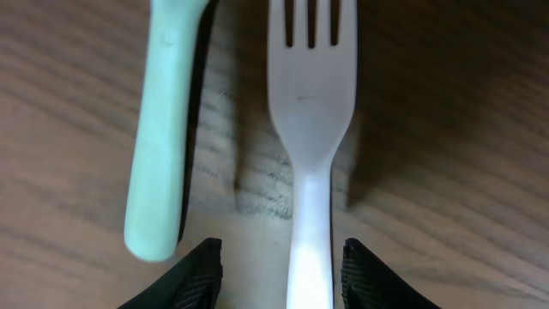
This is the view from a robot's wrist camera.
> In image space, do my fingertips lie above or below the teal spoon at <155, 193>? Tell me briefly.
In the picture, the fingertips are below the teal spoon at <155, 193>.
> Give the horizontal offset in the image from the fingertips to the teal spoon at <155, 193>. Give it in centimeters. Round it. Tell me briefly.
4 cm to the left, roughly.
